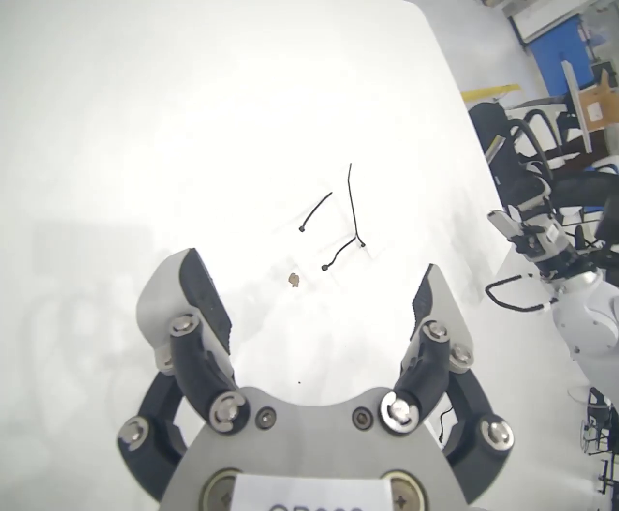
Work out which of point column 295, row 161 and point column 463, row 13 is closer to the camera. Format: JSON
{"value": "point column 295, row 161"}
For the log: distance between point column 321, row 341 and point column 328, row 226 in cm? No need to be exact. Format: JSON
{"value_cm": 12}
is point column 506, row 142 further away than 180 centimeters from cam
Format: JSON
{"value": false}
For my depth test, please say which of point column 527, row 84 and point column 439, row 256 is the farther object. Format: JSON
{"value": "point column 527, row 84"}
